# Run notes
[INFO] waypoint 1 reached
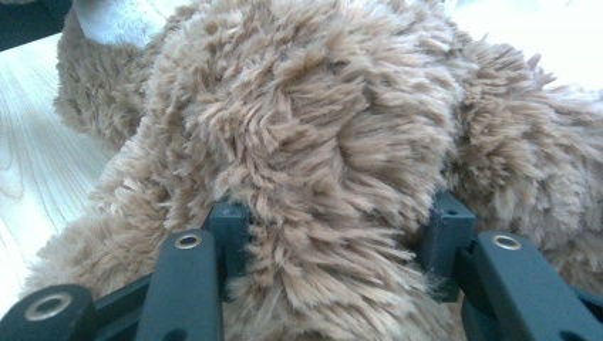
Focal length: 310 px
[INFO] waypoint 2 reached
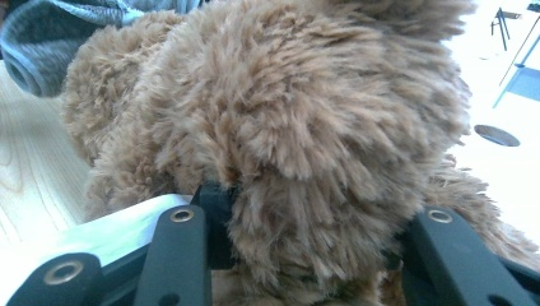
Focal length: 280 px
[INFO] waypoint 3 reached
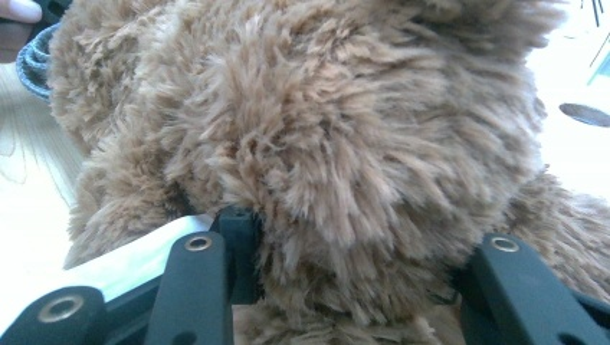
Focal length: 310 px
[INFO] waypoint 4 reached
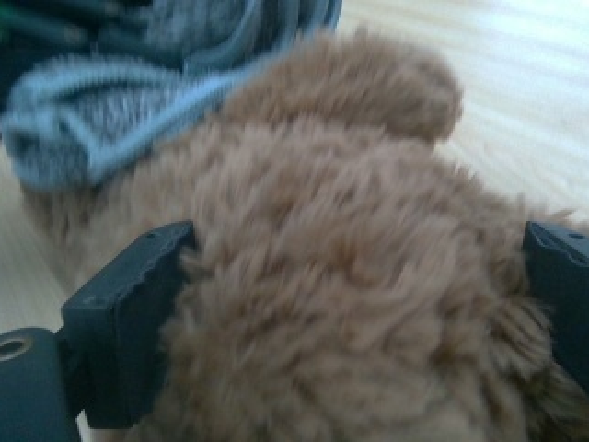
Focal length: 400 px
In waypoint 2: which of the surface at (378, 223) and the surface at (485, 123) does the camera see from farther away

The surface at (485, 123)

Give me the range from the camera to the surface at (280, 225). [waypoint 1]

0.075 m

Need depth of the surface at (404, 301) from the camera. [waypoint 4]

0.077 m

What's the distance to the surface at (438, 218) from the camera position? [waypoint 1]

0.074 m

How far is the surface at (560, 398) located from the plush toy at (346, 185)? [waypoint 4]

0.062 m

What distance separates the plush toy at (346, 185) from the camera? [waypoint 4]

0.091 m

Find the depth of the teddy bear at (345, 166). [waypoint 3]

0.065 m

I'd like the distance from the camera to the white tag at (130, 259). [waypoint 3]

0.071 m

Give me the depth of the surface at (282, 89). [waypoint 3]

0.069 m

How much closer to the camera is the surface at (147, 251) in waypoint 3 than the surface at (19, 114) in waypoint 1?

0.192 m

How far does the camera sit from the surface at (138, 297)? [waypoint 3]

0.061 m

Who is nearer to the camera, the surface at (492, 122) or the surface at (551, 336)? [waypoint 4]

The surface at (551, 336)

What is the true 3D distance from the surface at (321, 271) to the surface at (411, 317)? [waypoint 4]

0.020 m

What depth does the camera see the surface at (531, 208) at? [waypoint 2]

0.238 m

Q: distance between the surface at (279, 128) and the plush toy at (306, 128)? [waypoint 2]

0.006 m

